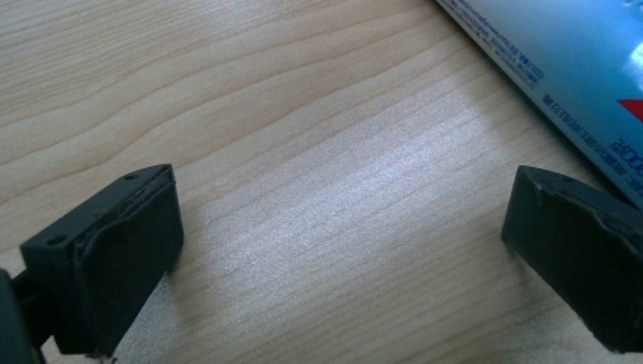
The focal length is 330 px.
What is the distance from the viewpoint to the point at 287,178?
0.106 m

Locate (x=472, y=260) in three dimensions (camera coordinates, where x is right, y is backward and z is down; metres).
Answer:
(0.045, -0.098, 0.023)

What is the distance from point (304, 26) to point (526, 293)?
4.75 inches

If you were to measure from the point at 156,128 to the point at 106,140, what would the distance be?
1.7 cm

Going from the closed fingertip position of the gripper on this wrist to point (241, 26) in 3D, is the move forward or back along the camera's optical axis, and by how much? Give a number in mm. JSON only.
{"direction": "forward", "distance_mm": 18}

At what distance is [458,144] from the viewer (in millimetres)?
112

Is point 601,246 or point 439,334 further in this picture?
point 439,334

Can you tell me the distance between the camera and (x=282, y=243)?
0.099 metres

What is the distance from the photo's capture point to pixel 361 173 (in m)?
0.107

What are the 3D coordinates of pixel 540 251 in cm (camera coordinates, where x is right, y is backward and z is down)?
(4.8, -7.1, 1.5)

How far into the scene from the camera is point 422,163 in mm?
109

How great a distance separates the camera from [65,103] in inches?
4.52

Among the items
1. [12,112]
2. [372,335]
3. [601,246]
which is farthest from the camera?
[12,112]

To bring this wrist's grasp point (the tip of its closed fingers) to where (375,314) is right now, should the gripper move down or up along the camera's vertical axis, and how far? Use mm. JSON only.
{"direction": "down", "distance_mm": 35}

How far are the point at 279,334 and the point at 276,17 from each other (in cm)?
11.6

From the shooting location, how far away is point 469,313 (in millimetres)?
93

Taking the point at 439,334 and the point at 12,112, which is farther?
the point at 12,112

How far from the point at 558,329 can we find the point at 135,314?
109mm

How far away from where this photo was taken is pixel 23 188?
0.103 meters

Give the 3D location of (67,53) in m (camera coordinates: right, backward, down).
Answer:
(-0.096, -0.123, -0.048)

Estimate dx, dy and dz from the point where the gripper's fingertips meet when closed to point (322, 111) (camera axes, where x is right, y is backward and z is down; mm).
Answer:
(-10, -4, -27)

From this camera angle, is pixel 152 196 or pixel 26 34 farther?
pixel 26 34

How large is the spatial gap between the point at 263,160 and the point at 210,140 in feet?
0.065

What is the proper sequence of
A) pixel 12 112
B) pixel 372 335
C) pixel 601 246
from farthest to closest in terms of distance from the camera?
pixel 12 112
pixel 372 335
pixel 601 246

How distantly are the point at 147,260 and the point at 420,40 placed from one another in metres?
0.121

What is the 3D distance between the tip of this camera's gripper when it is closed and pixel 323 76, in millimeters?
43

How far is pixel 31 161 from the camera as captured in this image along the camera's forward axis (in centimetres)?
10.6
